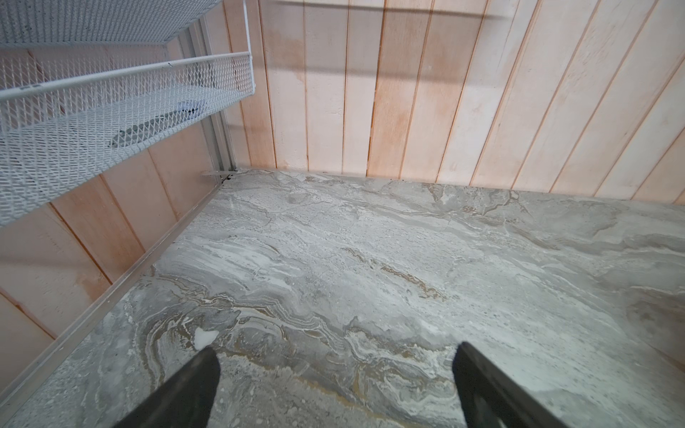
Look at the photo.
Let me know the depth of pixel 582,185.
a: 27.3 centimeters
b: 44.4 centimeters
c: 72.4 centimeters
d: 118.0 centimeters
b
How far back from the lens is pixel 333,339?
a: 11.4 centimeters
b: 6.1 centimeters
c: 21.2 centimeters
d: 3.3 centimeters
c
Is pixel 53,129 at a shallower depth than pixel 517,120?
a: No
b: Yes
b
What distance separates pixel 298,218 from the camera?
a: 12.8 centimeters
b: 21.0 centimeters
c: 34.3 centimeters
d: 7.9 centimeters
c
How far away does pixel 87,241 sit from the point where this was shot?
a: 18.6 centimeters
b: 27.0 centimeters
b
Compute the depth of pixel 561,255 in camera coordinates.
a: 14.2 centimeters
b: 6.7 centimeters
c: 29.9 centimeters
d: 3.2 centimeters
c
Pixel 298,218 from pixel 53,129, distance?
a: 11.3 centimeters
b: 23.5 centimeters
b
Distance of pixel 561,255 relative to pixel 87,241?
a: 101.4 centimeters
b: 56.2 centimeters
b
